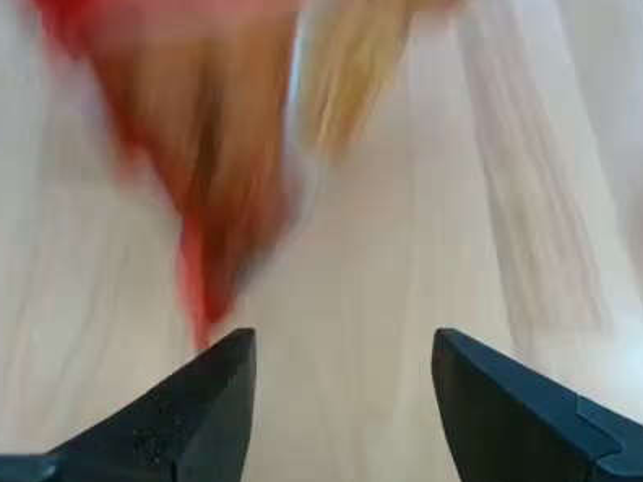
> What's the range from the camera to the point at (356,426)?
13.9 cm
> At what distance from the camera does the point at (325,273) appear?
15.6 cm
> Which has the larger depth value, the point at (599,129) or the point at (307,409)?
the point at (599,129)
